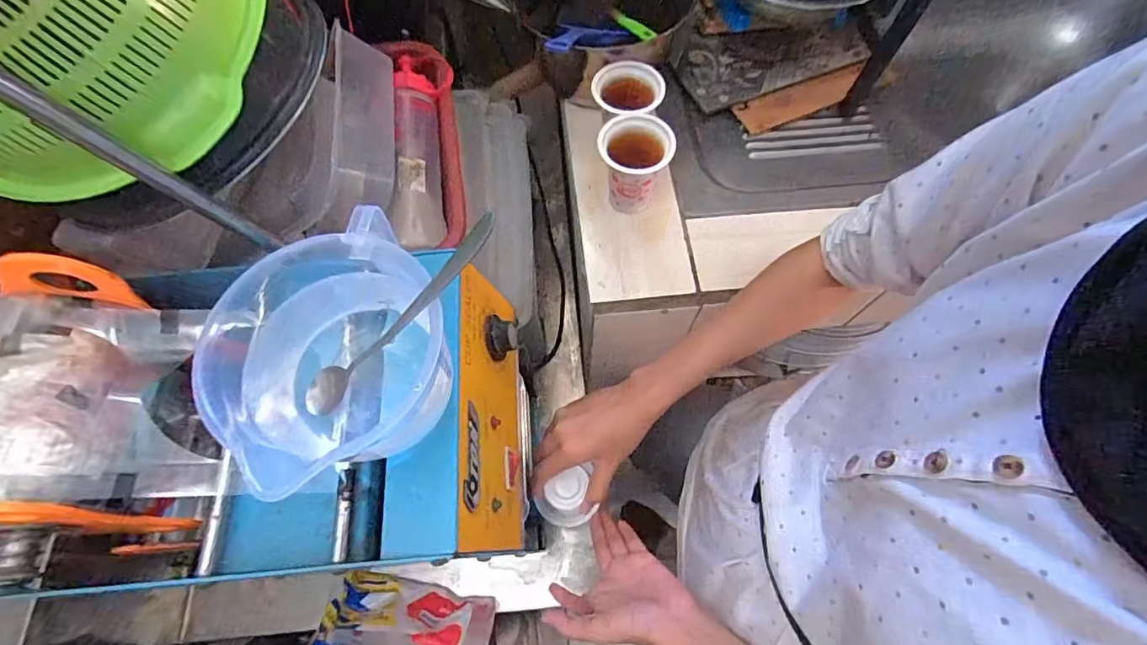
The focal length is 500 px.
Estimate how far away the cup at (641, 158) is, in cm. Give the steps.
Edge pixels: (636, 114), (636, 213)
Actual size ≈ 9.7 cm
Size in pixels = 213 - 114 = 99 px
Distance from the camera = focal length × actual size / size in pixels = 500 × 9.7 / 99 = 49.0 cm
